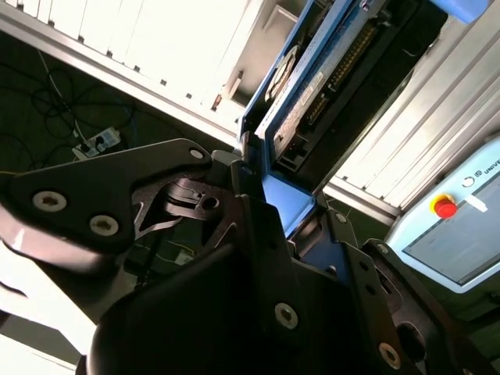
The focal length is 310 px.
Q: Ignore everything else; how wide is the red button at pixel column 445, row 207? [centimetres] Leave out the unit.
A: 2.8
Q: Please tell me the depth of the red button at pixel column 445, row 207 as seen from the camera. [centimetres] Leave out the unit.
A: 46.9
